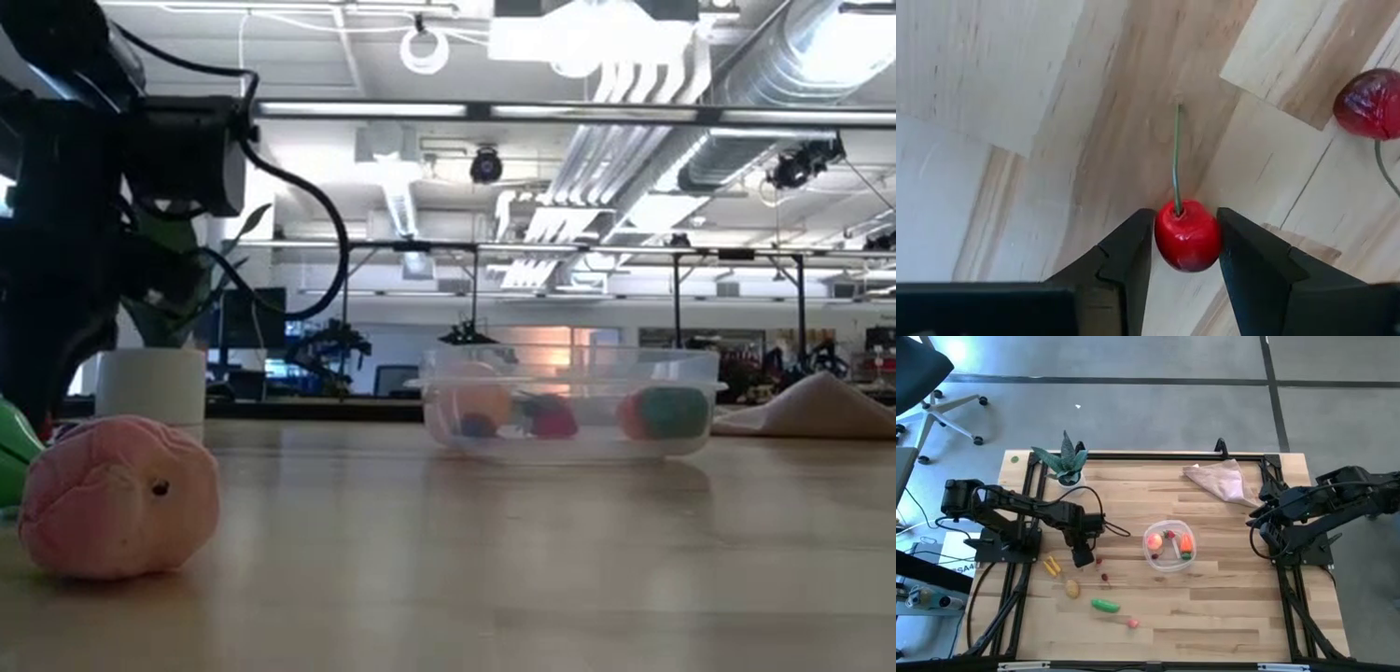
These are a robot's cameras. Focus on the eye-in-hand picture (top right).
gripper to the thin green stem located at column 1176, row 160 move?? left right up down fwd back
Left by 5 mm, up by 24 mm and back by 1 mm.
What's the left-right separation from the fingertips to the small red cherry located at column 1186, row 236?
Left by 2 mm.
